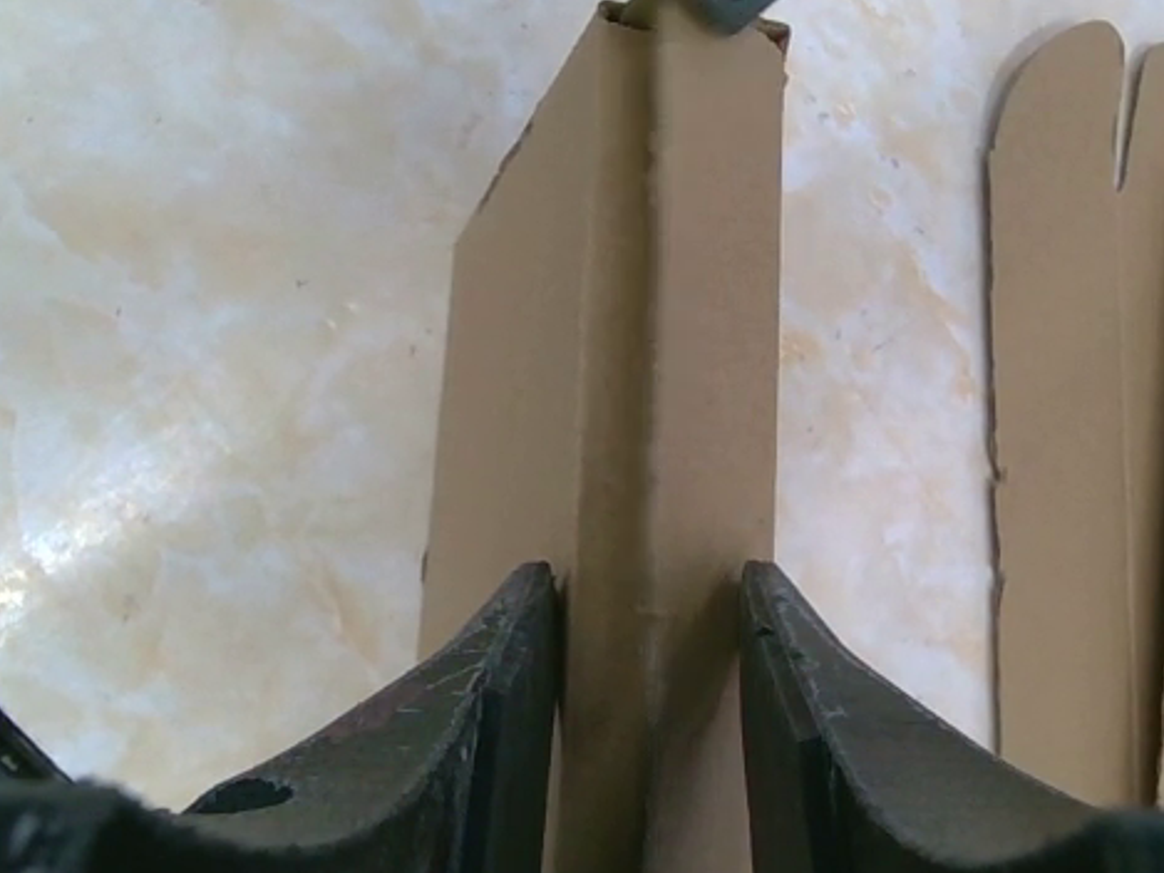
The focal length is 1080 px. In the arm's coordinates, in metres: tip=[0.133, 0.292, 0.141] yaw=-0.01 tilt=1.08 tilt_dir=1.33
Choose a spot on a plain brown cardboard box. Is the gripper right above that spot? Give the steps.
Plain brown cardboard box: at (609, 440)
Where the gripper would land: (649, 584)
Error right in the image: about -0.007 m
Error up in the image: about 0.019 m
Image right, in the arm's axes = (cos(yaw), sin(yaw)) = (cos(-0.01), sin(-0.01)) = (1.000, -0.010)
Image up, in the arm's axes = (-sin(yaw), cos(yaw)) = (0.010, 1.000)
Move = error right * image right + error up * image up = -0.007 * (1.000, -0.010) + 0.019 * (0.010, 1.000) = (-0.007, 0.019) m
New position = tip + move = (0.133, 0.292) + (-0.007, 0.019) = (0.126, 0.311) m
Length of the move = sqrt((-0.007)^2 + 0.019^2) = 0.02025 m
Lined up (within 0.02 m)? 0.02025 >= 0.02, so no
